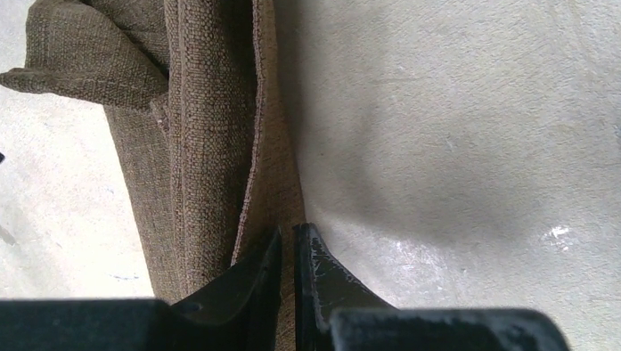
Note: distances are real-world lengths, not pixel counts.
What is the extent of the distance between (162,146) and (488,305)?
155 millimetres

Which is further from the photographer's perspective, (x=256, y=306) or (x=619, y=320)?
(x=619, y=320)

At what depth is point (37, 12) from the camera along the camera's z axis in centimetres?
16.6

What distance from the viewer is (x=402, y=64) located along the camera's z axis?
12.9 cm

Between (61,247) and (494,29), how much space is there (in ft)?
0.905

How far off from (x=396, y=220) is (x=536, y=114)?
0.060m

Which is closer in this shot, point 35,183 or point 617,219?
point 617,219

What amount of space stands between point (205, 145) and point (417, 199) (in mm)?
79

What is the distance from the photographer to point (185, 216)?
14.3 centimetres

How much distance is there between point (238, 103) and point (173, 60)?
0.028 m

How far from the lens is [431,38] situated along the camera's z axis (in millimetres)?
123

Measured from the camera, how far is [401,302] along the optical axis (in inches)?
6.24

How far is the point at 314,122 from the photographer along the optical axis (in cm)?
14.9

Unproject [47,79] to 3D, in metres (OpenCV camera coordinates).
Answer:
(-0.112, -0.041, 0.162)

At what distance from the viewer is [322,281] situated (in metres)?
0.094

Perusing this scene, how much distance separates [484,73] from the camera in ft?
0.392

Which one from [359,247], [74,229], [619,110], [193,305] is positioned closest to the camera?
[193,305]

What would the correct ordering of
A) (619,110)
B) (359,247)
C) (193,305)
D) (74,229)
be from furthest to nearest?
(74,229)
(359,247)
(619,110)
(193,305)

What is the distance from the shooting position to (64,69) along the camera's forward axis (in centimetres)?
16.3

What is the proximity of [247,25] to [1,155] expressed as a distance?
0.371ft

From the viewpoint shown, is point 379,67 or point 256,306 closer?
point 256,306

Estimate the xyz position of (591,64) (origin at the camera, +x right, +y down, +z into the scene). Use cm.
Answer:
(8.1, -3.2, 10.7)

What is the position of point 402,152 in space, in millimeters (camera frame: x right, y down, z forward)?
(33, -8, 139)
